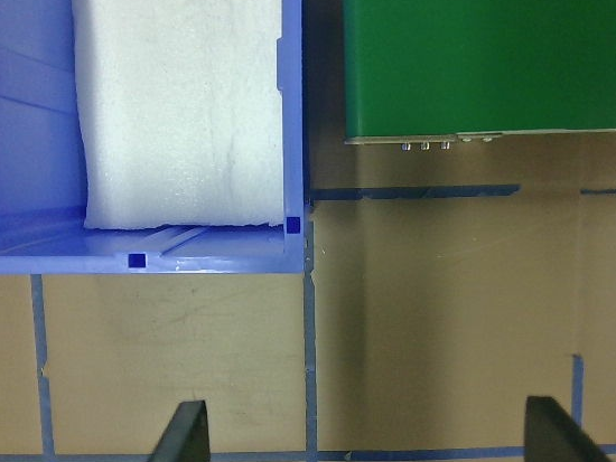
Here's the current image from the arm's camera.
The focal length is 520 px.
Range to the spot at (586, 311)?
Maybe 45.1cm.
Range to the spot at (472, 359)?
Maybe 45.9cm.
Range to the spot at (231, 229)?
Maybe 42.3cm.
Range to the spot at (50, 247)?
Maybe 35.1cm.
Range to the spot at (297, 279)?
Maybe 45.6cm.
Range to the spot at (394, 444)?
Maybe 47.2cm.
